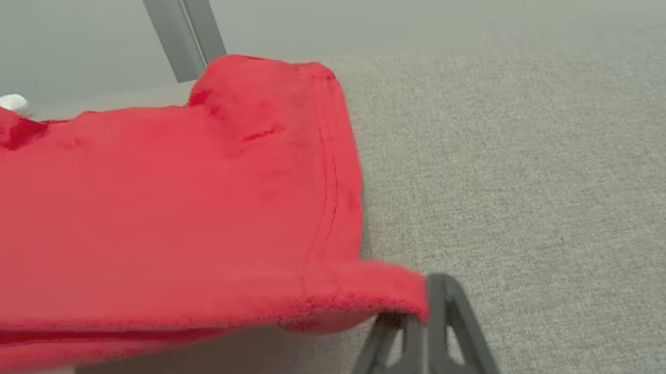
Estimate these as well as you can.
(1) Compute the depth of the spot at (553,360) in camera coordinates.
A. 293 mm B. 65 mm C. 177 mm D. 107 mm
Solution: C
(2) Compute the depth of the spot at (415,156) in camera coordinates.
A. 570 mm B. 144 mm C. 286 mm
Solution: C
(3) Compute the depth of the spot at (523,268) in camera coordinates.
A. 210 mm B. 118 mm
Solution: A
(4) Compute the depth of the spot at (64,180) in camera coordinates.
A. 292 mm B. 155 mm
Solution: A
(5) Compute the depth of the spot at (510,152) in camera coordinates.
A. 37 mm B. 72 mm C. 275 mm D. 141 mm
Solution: C
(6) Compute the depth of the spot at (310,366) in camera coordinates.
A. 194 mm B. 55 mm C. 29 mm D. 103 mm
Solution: A
